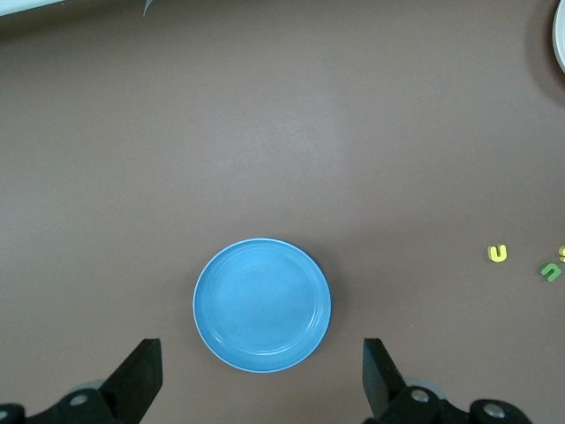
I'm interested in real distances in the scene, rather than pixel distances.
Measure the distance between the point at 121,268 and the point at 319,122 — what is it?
1.198ft

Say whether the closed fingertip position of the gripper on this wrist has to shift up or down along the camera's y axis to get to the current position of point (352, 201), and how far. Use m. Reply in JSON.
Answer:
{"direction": "up", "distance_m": 0.083}

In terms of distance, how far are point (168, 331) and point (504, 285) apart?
51.4cm

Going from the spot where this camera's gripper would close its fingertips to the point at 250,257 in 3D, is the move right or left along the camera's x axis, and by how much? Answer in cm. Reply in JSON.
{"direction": "left", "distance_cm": 4.1}

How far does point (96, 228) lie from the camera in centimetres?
50.7

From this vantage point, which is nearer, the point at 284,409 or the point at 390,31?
the point at 390,31

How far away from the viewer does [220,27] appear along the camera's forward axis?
487 mm

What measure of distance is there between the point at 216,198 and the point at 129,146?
14.9 cm

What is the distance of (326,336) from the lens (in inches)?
20.42

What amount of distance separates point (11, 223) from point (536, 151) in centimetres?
78.5

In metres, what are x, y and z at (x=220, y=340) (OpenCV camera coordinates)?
(-0.097, 0.186, 0.511)

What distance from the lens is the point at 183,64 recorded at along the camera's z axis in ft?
1.61

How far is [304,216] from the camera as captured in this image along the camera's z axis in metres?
0.51

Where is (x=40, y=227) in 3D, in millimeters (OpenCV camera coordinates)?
(-367, 17, 507)

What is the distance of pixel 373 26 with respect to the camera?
19.17 inches

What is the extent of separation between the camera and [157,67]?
491mm

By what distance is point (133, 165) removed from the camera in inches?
19.70

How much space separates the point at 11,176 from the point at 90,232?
14.1cm

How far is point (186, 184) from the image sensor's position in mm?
503

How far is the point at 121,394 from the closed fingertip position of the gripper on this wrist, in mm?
67

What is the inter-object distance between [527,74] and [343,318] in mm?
446

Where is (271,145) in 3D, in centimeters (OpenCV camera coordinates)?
(-2.0, -10.3, 49.9)

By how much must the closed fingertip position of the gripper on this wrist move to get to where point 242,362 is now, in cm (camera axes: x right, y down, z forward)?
(-5.3, 15.5, 34.1)
